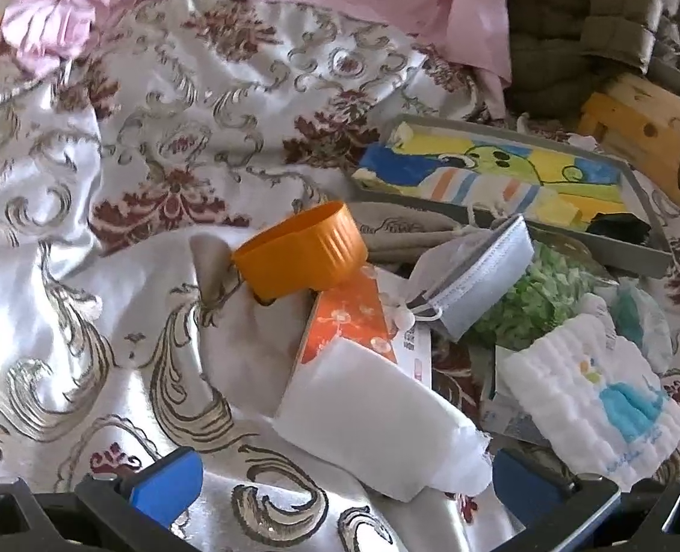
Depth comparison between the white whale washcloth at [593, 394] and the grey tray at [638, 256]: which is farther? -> grey tray
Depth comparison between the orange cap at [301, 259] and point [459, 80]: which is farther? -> point [459, 80]
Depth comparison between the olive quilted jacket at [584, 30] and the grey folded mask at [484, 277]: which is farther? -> olive quilted jacket
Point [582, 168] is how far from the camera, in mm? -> 587
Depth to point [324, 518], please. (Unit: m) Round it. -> 0.17
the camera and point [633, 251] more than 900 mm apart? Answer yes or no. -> no
